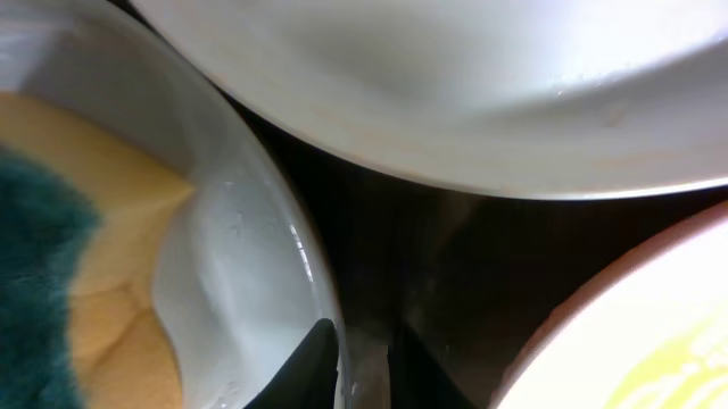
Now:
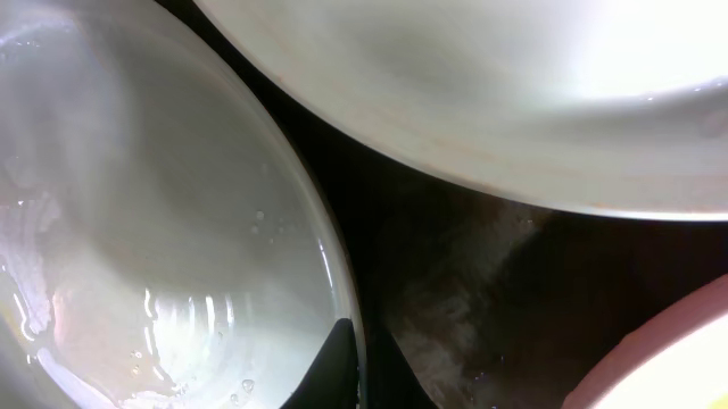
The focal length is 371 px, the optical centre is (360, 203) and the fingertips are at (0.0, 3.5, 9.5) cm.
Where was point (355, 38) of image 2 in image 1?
[305, 39]
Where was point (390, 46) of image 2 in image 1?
[341, 46]
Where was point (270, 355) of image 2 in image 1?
[254, 351]
